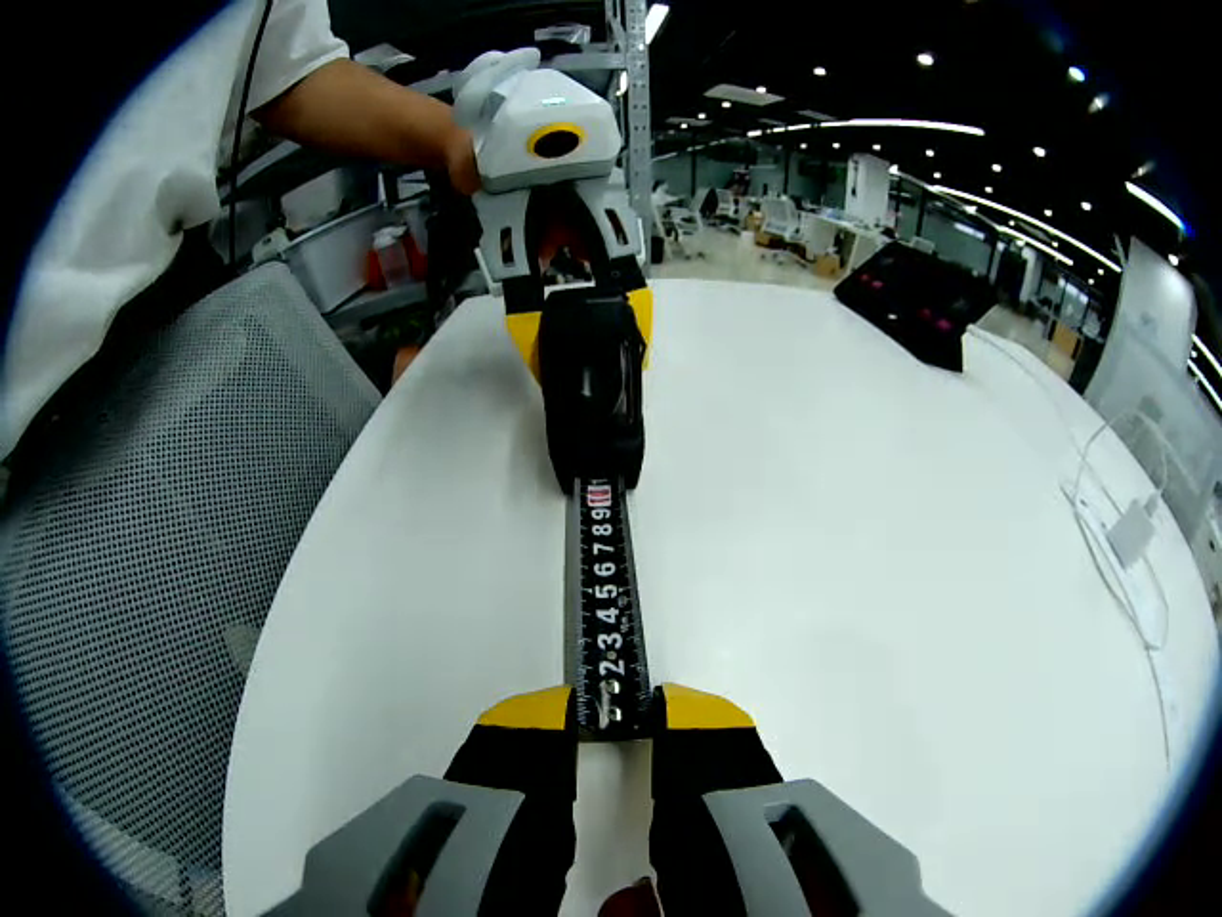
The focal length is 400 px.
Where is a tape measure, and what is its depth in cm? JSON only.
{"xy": [608, 667], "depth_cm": 11.8}
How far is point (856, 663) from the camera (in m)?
0.13
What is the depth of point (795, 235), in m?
3.11
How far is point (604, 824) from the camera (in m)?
0.09
